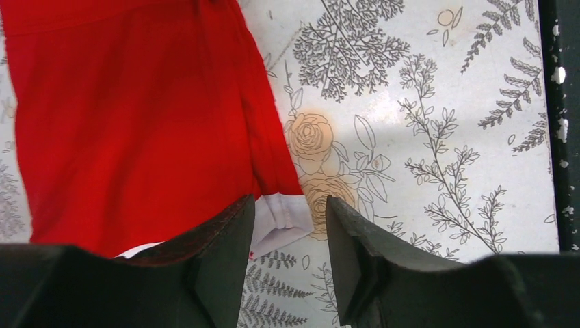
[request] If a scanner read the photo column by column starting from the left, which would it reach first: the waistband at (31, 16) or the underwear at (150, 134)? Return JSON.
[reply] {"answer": "the waistband"}
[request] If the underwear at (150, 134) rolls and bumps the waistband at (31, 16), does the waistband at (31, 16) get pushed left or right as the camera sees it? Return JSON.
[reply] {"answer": "left"}
